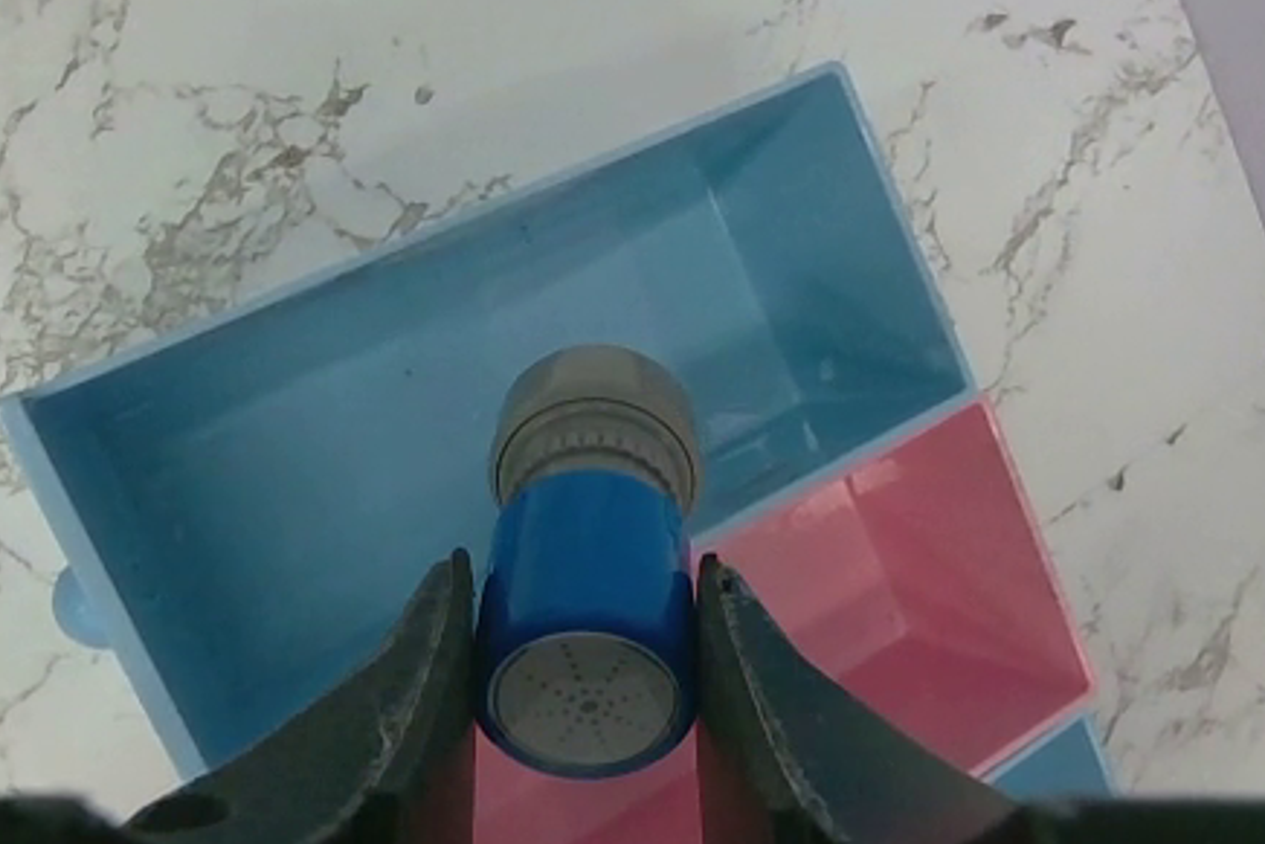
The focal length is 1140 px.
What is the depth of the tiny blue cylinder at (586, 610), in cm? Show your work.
Actual span: about 3.8 cm
Edges: (586, 471), (586, 775)
Apparent span = 775 - 471 = 304 px
Depth = focal length * actual span / apparent span = 1140 * 3.8 / 304 = 14.2 cm
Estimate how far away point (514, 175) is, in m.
0.28
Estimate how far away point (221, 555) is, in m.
0.25
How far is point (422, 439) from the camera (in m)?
0.27
